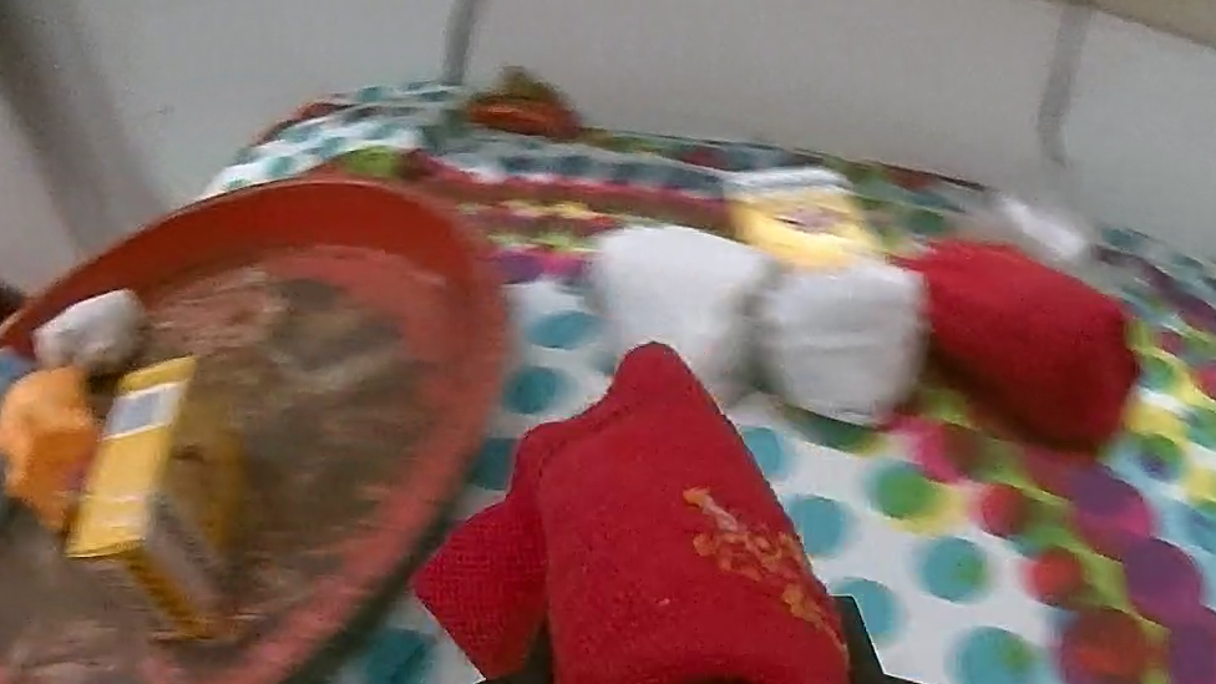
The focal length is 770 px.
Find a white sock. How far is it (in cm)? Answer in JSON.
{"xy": [768, 313], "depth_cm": 24.6}
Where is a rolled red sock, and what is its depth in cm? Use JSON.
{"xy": [1027, 337], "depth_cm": 23.2}
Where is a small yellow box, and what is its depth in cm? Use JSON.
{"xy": [798, 212], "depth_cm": 31.4}
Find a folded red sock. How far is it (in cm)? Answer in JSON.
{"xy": [690, 637], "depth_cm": 8.2}
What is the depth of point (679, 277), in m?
0.258
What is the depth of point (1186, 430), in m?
0.257
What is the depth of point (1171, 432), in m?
0.257
